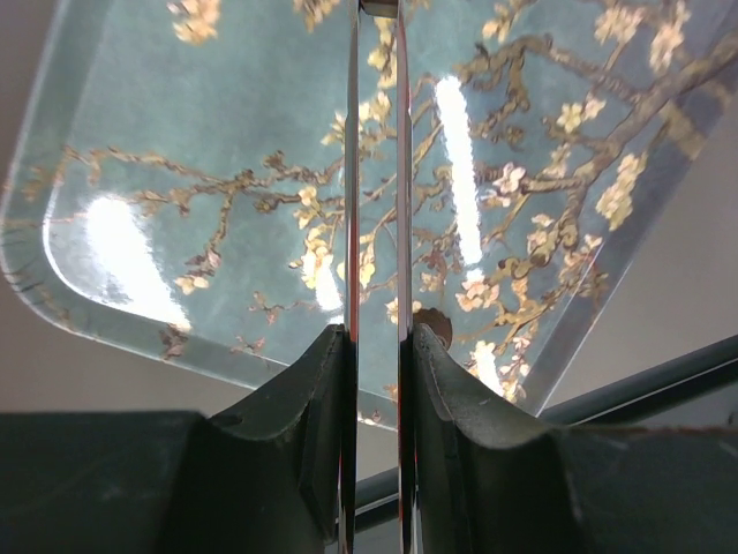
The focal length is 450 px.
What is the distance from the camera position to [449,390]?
0.090m

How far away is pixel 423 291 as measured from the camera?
259 millimetres

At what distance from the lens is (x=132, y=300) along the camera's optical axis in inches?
9.00

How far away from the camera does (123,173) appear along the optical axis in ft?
0.687

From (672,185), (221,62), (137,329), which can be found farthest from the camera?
(672,185)

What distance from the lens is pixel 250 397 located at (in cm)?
8.9

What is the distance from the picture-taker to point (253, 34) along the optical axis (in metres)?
0.202

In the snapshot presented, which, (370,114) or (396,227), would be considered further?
(396,227)

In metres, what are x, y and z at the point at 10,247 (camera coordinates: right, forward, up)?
(-0.163, 0.200, 0.013)

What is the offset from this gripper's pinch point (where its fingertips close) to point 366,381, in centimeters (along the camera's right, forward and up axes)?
(-0.6, 12.2, -4.3)

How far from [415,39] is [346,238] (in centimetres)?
10.2

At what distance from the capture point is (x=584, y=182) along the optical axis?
25.8cm

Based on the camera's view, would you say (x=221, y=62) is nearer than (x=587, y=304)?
Yes

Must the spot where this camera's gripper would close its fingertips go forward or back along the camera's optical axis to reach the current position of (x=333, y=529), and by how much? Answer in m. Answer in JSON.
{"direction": "back", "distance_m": 0.039}

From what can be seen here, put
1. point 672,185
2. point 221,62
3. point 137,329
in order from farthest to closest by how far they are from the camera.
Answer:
point 672,185
point 137,329
point 221,62

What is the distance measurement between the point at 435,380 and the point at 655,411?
1.049 feet

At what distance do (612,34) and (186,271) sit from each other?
0.835ft

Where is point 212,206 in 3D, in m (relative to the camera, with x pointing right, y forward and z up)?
(-0.080, 0.221, 0.035)

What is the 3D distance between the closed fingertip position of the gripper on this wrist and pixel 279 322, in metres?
0.112

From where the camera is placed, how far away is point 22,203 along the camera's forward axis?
197 millimetres

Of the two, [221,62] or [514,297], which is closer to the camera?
[221,62]

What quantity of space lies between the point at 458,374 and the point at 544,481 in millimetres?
64

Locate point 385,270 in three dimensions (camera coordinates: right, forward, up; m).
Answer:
(0.006, 0.250, 0.004)

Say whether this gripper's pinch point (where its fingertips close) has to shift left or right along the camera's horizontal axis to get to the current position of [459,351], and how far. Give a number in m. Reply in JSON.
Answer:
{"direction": "right", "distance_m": 0.051}

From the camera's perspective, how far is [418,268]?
25.3cm

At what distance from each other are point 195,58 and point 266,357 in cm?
15.4

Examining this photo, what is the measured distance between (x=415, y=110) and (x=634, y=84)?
12.7 centimetres
